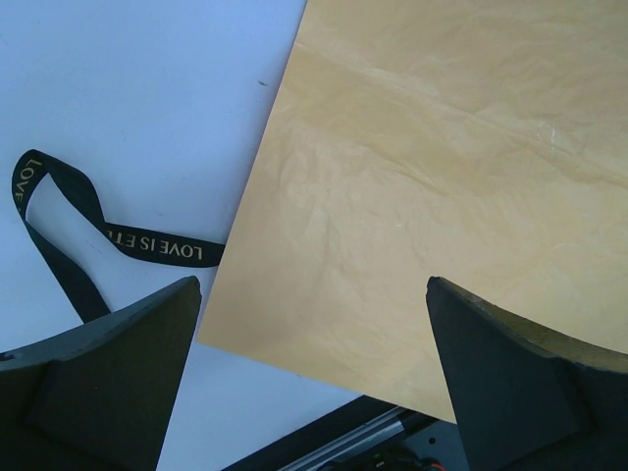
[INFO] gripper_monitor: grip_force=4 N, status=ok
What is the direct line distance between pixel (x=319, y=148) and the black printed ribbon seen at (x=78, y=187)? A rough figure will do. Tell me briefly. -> Going straight from pixel (x=319, y=148) to the black printed ribbon seen at (x=78, y=187) covers 183 mm.
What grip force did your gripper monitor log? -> The logged grip force was 4 N.
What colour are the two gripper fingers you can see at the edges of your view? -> The gripper fingers are dark grey to black.
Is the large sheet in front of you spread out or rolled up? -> Spread out
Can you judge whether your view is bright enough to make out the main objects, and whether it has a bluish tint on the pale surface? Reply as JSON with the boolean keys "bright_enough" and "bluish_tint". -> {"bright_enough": true, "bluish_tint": true}
